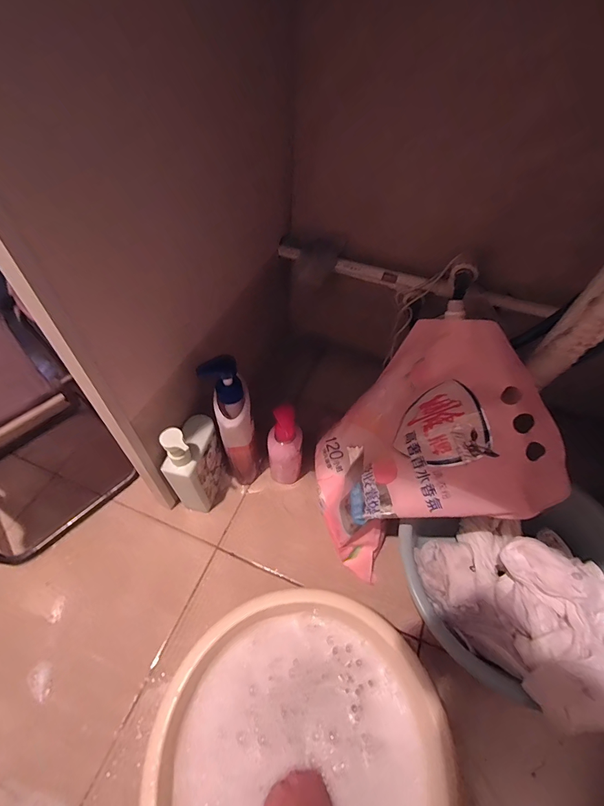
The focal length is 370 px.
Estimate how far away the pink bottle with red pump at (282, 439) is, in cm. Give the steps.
Edge pixels: (284, 403), (284, 484)
Actual size ≈ 13.1 cm
Size in the image = 484 - 403 = 81 px
Depth = focal length * actual size / size in the image = 370 * 13.1 / 81 = 59.8 cm
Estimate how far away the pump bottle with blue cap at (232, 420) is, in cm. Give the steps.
Edge pixels: (213, 357), (256, 478)
Actual size ≈ 19.7 cm
Size in the image = sqrt((256 - 213)^2 + (478 - 357)^2) = 128 px
Depth = focal length * actual size / size in the image = 370 * 19.7 / 128 = 56.9 cm
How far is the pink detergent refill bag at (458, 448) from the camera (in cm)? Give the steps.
Edge pixels: (323, 516), (556, 424)
Actual size ≈ 35.4 cm
Size in the image = sqrt((556 - 323)^2 + (516 - 424)^2) = 251 px
Depth = focal length * actual size / size in the image = 370 * 35.4 / 251 = 52.2 cm
